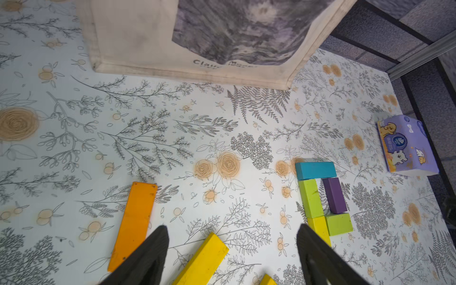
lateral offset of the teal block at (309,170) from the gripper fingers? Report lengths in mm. 149 millimetres right, approximately.
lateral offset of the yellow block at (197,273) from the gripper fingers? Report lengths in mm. 40 millimetres left, approximately.
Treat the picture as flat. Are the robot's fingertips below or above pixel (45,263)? The robot's fingertips appear above pixel (45,263) in the picture.
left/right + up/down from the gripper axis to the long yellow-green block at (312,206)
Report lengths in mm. It's 144 millimetres right and 133 millimetres down in the gripper's frame.
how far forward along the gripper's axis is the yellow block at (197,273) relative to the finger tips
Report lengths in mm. I'd say 43 millimetres.
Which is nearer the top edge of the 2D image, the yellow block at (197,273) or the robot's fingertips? The robot's fingertips are nearer the top of the 2D image than the yellow block at (197,273).
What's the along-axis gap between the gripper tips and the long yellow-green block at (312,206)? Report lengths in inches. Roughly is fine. About 6 inches, forward only.
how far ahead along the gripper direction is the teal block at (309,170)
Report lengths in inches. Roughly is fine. About 7 inches along the axis.
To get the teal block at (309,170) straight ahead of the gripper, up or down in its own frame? To aim directly at the teal block at (309,170), the end effector must shift, in its own frame, down.
